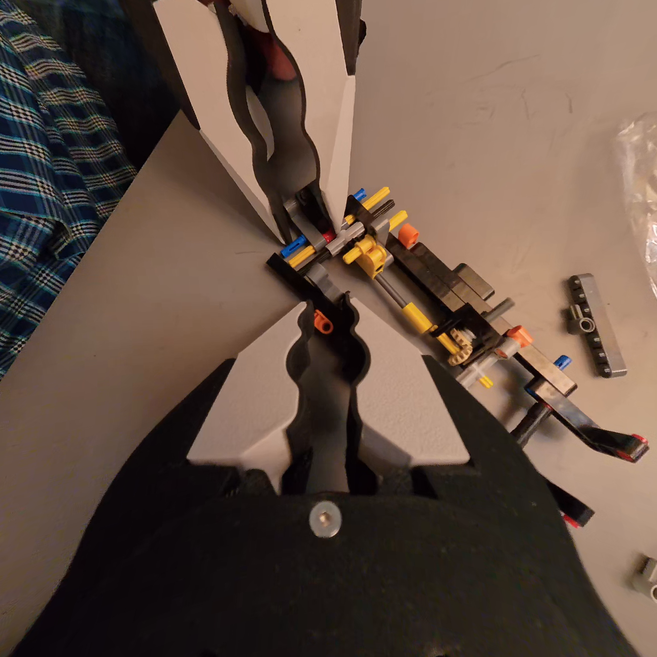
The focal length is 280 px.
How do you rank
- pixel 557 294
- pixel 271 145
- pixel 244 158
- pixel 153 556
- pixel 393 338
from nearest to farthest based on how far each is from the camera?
1. pixel 153 556
2. pixel 393 338
3. pixel 244 158
4. pixel 557 294
5. pixel 271 145

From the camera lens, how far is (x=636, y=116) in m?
0.171

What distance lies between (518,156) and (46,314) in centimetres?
29.9

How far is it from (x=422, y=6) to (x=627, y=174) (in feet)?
0.583

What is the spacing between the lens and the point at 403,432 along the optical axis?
6.9 centimetres

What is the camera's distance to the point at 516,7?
0.190m

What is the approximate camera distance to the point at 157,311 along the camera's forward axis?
6.29 inches

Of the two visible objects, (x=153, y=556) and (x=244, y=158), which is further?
(x=244, y=158)

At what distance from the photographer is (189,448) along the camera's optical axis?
6.5cm

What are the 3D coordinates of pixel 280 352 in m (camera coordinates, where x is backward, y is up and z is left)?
(-0.095, -0.008, 0.017)

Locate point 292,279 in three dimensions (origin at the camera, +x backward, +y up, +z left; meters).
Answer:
(-0.154, 0.027, 0.020)

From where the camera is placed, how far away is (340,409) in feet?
0.479

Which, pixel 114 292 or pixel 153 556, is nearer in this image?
pixel 153 556

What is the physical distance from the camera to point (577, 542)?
130mm

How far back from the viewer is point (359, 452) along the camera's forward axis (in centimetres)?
7.5

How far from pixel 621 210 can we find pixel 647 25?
0.462 ft

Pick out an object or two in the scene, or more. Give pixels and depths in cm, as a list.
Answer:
- orange pin (322, 325): 14.9 cm
- grey beam (597, 327): 14.1 cm

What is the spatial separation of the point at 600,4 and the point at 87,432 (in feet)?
1.381
